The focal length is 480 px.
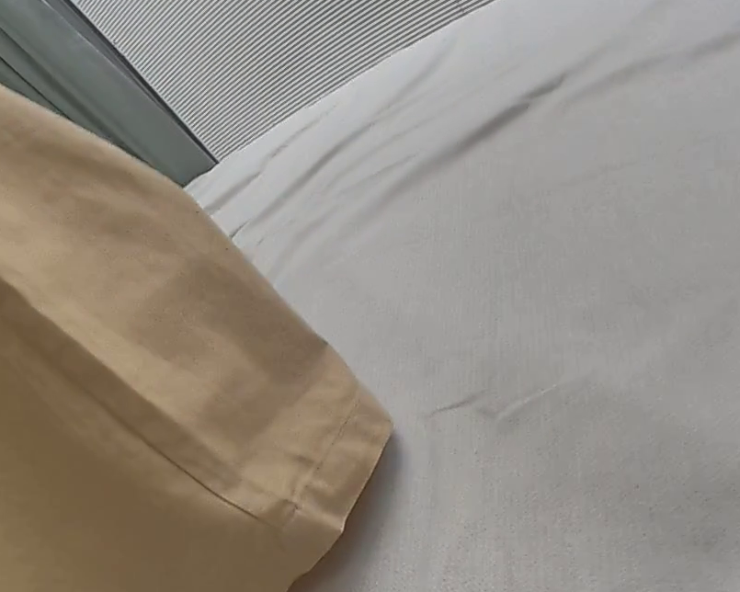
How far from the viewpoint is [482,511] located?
6.56 inches

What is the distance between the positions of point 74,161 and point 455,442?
19.1 centimetres

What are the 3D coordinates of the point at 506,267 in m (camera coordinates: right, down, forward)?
(0.076, -0.017, 0.268)

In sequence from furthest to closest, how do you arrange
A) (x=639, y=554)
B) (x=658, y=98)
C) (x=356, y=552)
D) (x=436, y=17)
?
1. (x=436, y=17)
2. (x=658, y=98)
3. (x=356, y=552)
4. (x=639, y=554)

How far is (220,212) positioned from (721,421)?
0.78m

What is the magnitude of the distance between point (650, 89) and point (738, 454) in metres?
0.29

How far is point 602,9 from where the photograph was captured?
51.4 centimetres

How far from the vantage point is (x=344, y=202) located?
475mm

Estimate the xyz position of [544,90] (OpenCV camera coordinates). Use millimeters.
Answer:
(155, -185, 412)

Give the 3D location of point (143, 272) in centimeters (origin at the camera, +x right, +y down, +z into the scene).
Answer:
(-8.1, -1.1, 16.3)

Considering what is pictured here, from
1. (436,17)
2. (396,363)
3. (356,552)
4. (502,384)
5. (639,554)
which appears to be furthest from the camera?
(436,17)

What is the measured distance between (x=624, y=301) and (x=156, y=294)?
0.640 feet

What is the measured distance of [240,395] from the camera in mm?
170

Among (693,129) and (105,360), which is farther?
(693,129)

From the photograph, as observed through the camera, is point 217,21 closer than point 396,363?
No

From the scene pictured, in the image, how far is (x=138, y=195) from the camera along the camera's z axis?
6.83 inches

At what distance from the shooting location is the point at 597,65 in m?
0.40

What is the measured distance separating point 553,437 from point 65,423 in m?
0.17

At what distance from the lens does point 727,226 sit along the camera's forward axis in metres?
0.20

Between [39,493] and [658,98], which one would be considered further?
[658,98]

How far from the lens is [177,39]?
123.5cm

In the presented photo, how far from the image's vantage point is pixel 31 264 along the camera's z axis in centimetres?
13.0

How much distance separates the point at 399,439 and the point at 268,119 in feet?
4.28
